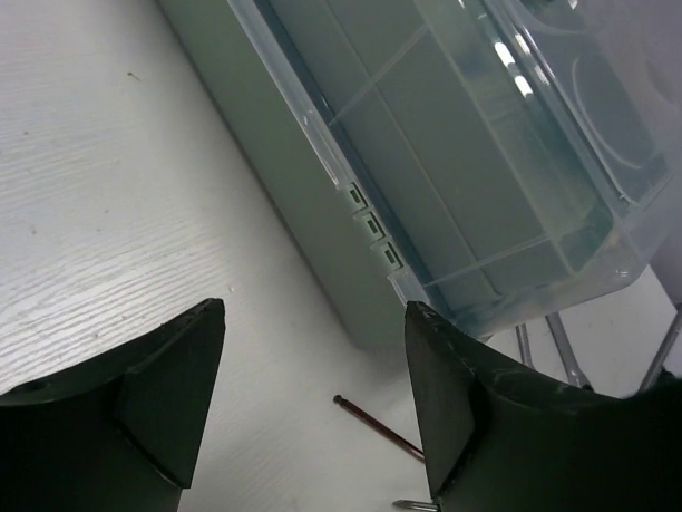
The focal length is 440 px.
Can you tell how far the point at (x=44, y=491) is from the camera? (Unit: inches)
2.4
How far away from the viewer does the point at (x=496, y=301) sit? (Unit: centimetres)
23.5
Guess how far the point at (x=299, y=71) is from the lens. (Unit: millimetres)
255
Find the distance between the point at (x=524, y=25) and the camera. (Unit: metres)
0.199
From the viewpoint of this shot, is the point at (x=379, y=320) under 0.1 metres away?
no
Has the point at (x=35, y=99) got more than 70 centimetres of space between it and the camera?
no
